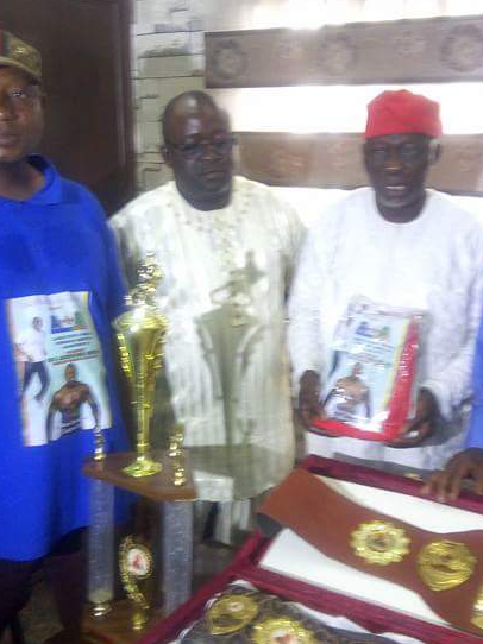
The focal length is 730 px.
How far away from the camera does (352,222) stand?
6.71 feet

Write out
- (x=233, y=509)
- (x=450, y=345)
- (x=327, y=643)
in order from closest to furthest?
1. (x=327, y=643)
2. (x=450, y=345)
3. (x=233, y=509)

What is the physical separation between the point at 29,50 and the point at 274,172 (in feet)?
4.67

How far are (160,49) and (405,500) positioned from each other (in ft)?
8.37

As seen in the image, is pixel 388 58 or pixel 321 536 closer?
pixel 321 536

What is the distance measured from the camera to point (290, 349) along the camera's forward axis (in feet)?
6.87

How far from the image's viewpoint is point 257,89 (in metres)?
2.90

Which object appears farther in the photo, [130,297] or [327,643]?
[130,297]

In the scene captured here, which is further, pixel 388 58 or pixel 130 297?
pixel 388 58

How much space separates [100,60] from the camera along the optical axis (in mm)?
3191

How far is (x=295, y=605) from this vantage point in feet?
3.63

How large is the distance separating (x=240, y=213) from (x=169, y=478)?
3.43 ft

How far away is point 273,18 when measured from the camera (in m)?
2.80

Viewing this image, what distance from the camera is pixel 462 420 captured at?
6.75 feet

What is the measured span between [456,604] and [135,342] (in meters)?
0.73

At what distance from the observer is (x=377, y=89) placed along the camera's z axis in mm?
2625

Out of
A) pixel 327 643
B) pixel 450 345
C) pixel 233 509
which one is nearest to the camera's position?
pixel 327 643

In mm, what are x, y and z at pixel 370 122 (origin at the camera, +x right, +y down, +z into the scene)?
(341, -527, 1908)

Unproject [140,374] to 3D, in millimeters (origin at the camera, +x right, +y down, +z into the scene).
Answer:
(-197, 103, 1452)

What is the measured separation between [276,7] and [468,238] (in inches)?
54.5

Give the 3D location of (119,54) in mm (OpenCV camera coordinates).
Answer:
(-545, -1201, 3245)

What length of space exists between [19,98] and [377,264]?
100cm

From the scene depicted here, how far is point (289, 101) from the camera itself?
283 cm
